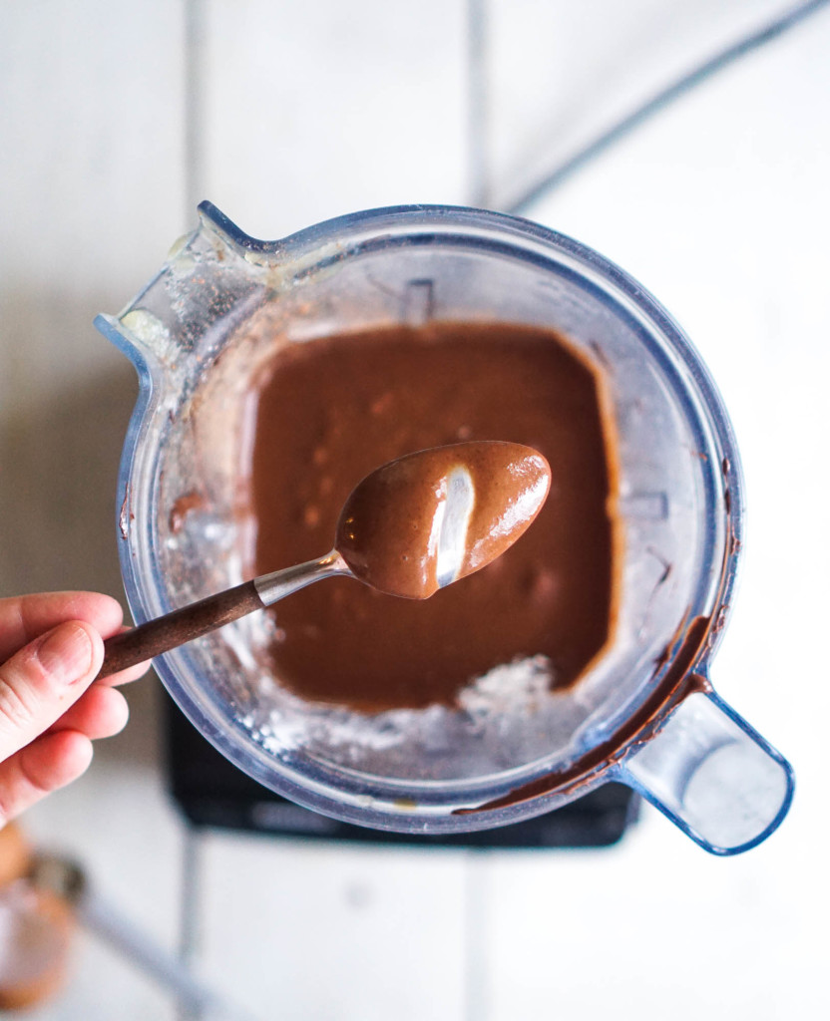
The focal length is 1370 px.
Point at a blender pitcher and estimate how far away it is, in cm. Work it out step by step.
Pixel: (658, 524)
Edges: (168, 259), (765, 837)
Apparent span = √((765 - 168)² + (837 - 259)²) = 831 px
Physical span ≈ 21.9 cm
Distance from the camera = focal length · physical span / apparent span = 1370 · 21.9 / 831 = 36.1 cm
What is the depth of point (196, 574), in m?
0.378
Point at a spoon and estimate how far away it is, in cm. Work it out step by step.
Pixel: (383, 538)
Edges: (101, 667), (549, 468)
Apparent span = √((549 - 101)² + (667 - 468)²) = 490 px
Physical span ≈ 12.1 cm
Distance from the camera = focal length · physical span / apparent span = 1370 · 12.1 / 490 = 33.8 cm
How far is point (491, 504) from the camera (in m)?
0.339
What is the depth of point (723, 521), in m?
0.349
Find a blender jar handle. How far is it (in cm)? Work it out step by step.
Pixel: (712, 775)
Edges: (655, 734), (778, 824)
Apparent span = √((778 - 655)² + (824 - 734)²) = 152 px
Physical span ≈ 3.7 cm
Distance from the camera = focal length · physical span / apparent span = 1370 · 3.7 / 152 = 33.3 cm
